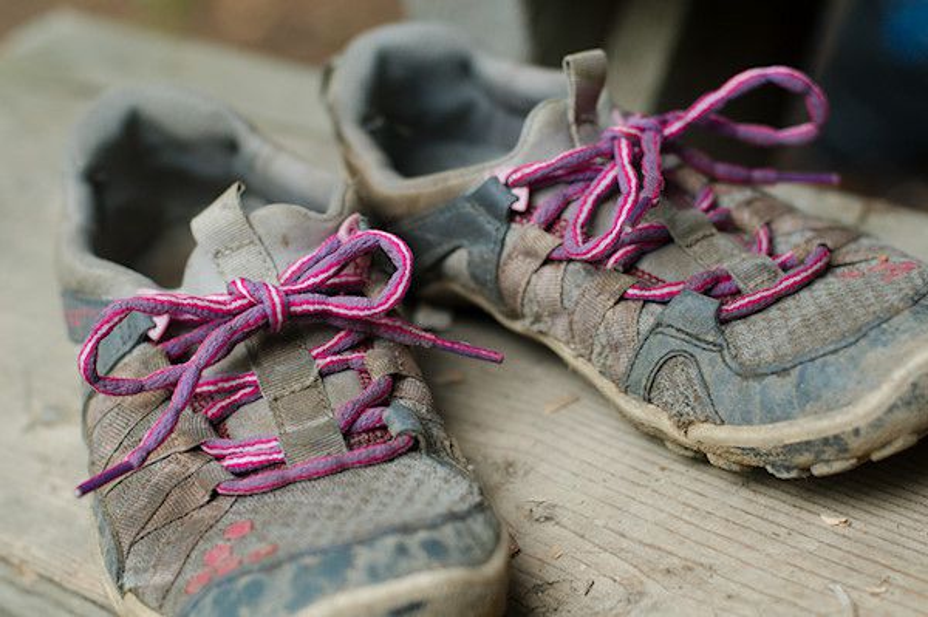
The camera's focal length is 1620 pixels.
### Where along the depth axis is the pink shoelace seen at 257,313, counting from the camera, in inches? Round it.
Depth: 15 in.

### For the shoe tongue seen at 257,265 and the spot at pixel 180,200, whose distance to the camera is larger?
The spot at pixel 180,200 is deeper.

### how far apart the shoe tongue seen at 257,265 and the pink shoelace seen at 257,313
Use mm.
18 mm or so.

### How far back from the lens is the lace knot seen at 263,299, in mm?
It's about 379 mm away.

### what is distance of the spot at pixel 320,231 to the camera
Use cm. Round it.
Roughly 40 cm.

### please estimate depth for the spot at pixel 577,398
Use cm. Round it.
Around 44 cm.

